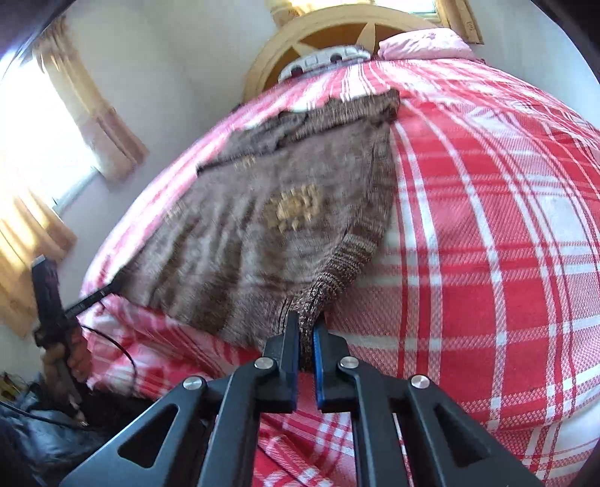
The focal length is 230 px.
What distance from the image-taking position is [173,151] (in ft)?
5.126

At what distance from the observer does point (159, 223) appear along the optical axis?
1.211 feet

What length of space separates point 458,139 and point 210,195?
343 millimetres

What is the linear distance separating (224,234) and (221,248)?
22 mm

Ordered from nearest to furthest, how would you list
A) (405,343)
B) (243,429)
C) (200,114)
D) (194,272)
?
(243,429) → (405,343) → (194,272) → (200,114)

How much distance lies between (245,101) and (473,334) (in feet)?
7.327

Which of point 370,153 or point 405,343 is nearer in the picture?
point 405,343

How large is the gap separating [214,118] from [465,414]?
2537 mm

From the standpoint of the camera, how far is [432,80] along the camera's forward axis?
15.61 inches

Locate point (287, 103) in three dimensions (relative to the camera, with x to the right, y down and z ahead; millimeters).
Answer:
(-56, -542, 677)

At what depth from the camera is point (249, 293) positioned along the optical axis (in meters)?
0.172

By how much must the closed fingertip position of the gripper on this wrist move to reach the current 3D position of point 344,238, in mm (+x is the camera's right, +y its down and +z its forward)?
(28, -49, 28)

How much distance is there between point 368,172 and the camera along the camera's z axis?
18.9 centimetres

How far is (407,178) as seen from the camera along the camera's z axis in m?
0.171

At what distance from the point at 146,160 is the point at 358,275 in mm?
1865

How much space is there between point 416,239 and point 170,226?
1.142ft

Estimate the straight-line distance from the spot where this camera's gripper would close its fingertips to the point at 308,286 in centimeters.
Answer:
2.3

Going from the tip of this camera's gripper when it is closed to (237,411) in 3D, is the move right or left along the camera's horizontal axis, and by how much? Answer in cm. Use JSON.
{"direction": "left", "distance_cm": 2.0}

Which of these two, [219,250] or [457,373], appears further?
[219,250]

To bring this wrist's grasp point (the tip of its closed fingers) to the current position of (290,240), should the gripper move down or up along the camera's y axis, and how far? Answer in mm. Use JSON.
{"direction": "up", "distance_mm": 50}

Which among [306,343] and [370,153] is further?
[370,153]

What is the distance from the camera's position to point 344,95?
476 millimetres

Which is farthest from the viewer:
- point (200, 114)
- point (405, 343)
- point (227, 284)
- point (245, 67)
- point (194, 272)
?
point (200, 114)

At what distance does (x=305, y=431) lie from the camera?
0.134 m

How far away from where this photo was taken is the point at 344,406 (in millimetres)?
64

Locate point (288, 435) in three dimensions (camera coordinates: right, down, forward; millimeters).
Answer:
(-11, 138, 138)

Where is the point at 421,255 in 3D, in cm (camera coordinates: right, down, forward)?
(7.4, -0.1, 13.1)
